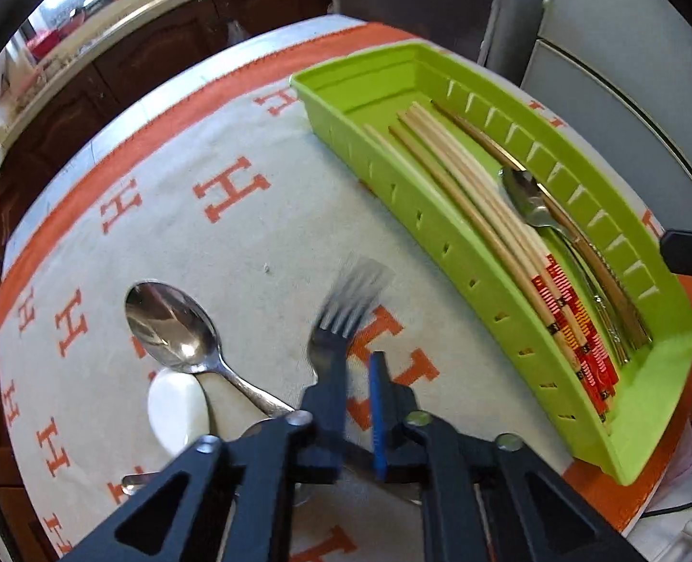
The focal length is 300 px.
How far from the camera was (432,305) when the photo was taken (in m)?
0.148

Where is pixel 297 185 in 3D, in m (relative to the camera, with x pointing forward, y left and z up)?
(0.183, 0.031, 0.062)

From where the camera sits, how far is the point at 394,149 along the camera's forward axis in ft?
0.600

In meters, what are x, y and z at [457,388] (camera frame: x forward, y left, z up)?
(0.131, -0.055, -0.053)

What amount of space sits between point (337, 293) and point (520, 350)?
0.096 metres

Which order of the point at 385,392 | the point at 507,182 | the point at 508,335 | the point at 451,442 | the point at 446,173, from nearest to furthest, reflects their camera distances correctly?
the point at 451,442 → the point at 385,392 → the point at 508,335 → the point at 507,182 → the point at 446,173

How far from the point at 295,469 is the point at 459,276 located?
0.369ft

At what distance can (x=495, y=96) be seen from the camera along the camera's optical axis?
0.513ft

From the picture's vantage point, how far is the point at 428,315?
0.146m

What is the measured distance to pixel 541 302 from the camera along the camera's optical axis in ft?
0.441

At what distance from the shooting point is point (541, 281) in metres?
0.138

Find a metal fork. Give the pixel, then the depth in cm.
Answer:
(351, 298), 15.2 cm

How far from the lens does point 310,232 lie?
0.554 feet

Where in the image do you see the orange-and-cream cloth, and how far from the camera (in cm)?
[257, 231], 17.2 cm

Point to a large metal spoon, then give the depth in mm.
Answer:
(172, 326), 135 mm

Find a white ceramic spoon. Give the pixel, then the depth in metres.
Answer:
(176,412), 0.121 metres

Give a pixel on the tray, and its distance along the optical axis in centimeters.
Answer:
(449,250), 13.1 centimeters

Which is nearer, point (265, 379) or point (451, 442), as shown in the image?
point (451, 442)

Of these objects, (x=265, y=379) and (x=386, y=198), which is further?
(x=386, y=198)

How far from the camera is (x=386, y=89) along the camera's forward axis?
0.206 m

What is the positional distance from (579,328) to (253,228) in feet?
0.662

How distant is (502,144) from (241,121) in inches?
8.33
